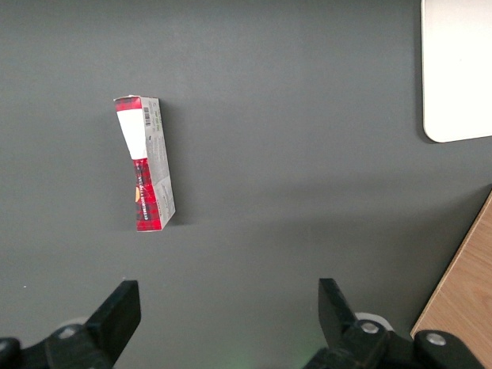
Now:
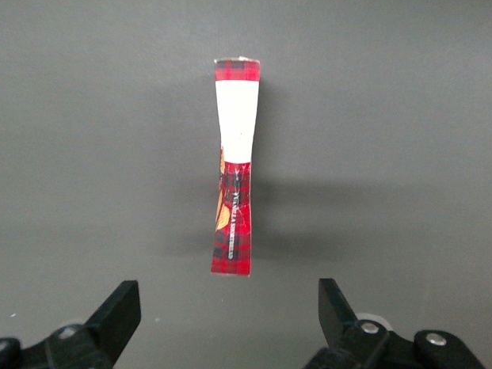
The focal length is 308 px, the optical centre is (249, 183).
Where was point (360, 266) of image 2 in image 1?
[256, 221]
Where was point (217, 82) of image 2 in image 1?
[118, 112]
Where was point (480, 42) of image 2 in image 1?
[303, 57]
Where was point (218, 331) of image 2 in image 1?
[167, 280]
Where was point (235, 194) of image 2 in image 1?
[139, 178]
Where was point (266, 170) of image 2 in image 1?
[178, 162]
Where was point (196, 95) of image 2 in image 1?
hidden
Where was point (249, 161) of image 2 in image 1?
[146, 157]
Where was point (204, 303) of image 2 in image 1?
[154, 261]
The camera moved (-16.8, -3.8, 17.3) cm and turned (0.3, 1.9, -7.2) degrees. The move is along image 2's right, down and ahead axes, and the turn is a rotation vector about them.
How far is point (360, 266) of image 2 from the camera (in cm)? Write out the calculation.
In image 1: (256, 221)
Lens distortion: small
With the camera's turn undone = (256, 221) rotated by (-0.3, -1.9, 7.2) degrees = (241, 223)
Disparity in x = 241 - 360 = -119 px
Pixels from centre = 241 - 249 = -8 px
Depth = (focal length * move right - pixels from centre * move ahead) / disparity = (308 * (-16.8) - (-8) * 17.3) / (-119) = (-5174.4 - (-138.4)) / (-119) = -5036 / (-119) = 42.3 cm
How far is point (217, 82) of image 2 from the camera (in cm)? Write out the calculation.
In image 1: (118, 112)
Lens distortion: small
With the camera's turn undone = (118, 112) rotated by (-0.3, -1.9, 7.2) degrees = (116, 96)
Disparity in x = 116 - 217 = -101 px
Pixels from centre = 116 - 249 = -133 px
Depth = (focal length * move right - pixels from centre * move ahead) / disparity = (308 * (-16.8) - (-133) * 17.3) / (-101) = (-5174.4 - (-2300.9)) / (-101) = -2873.5 / (-101) = 28.5 cm
